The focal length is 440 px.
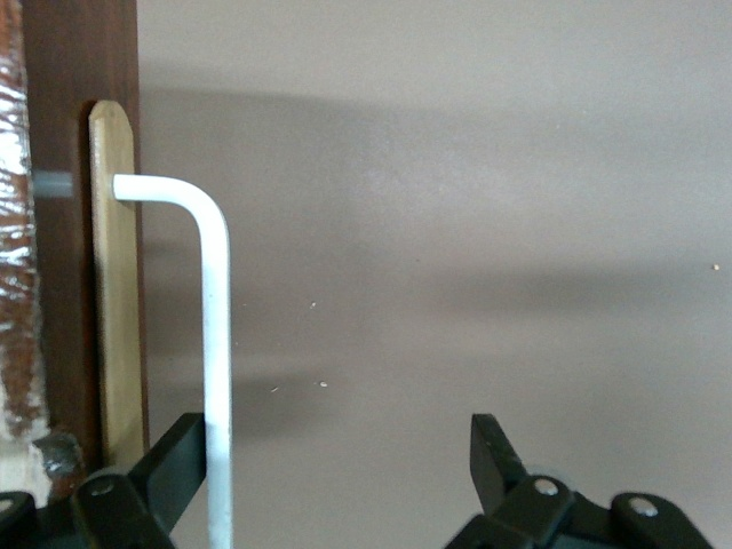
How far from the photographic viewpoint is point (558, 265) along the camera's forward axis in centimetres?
31.7

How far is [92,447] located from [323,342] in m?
0.169

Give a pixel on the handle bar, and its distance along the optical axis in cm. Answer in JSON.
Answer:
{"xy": [215, 343], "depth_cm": 13.1}

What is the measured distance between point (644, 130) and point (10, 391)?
0.382 m

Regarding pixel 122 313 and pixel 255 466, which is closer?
pixel 122 313

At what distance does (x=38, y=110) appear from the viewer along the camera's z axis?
0.109 m

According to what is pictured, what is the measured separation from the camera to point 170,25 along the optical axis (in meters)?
0.258

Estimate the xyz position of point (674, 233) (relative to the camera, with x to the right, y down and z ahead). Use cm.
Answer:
(23.0, -3.4, 33.1)

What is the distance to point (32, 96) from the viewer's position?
10.7 centimetres

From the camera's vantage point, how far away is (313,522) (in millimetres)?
304

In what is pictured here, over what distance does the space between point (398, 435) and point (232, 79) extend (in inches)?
10.05

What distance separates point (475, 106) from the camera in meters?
0.295

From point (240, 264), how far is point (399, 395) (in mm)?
138

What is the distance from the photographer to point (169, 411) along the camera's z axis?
11.01 inches

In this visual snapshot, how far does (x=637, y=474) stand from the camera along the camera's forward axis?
1.139ft

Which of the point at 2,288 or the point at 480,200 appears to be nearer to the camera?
the point at 2,288

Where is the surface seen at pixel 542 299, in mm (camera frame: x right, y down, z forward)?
(124, 14, 317)

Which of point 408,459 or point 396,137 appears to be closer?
point 396,137
